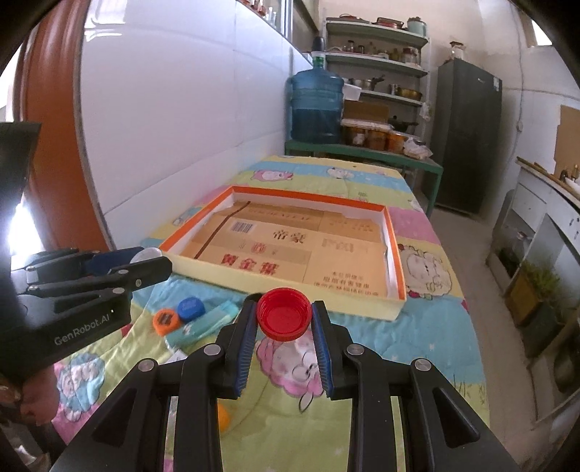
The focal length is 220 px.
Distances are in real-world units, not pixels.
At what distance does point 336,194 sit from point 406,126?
6.250ft

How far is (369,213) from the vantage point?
38.0 centimetres

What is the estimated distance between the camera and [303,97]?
909 millimetres

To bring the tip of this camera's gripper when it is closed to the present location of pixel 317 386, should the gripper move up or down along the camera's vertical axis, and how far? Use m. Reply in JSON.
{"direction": "down", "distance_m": 0.079}

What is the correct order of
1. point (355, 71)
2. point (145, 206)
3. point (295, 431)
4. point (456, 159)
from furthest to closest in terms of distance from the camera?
point (355, 71)
point (456, 159)
point (145, 206)
point (295, 431)

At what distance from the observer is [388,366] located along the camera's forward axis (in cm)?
6.6

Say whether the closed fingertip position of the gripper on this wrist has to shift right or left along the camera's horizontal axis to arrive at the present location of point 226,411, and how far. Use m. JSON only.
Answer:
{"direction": "left", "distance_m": 0.047}

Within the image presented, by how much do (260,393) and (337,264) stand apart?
0.603ft

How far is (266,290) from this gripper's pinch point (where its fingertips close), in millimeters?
105

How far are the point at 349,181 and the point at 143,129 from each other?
0.503 meters

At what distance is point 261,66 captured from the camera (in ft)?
1.958

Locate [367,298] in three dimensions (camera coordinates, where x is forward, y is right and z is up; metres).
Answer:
(0.202, 0.079, -0.048)

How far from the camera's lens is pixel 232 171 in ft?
1.990

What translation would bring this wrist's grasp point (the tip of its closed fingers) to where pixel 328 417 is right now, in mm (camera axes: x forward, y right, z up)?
(8, 33, -97)

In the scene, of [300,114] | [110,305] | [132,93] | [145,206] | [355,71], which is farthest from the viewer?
[355,71]

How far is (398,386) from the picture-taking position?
58 millimetres

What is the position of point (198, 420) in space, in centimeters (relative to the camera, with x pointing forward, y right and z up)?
(4.1, -2.2, -4.3)

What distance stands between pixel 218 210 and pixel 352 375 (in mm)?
377

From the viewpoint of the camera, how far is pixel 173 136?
0.353m

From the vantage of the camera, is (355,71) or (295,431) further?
(355,71)

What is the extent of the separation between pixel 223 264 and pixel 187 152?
28.2cm

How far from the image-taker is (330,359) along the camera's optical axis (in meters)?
0.070

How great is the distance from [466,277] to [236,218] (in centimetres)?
132.9

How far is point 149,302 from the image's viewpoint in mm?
226

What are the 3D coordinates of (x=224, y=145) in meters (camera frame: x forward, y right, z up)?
(0.536, -0.161, 0.272)

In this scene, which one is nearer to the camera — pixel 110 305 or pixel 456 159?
pixel 110 305

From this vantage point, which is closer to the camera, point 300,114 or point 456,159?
point 300,114
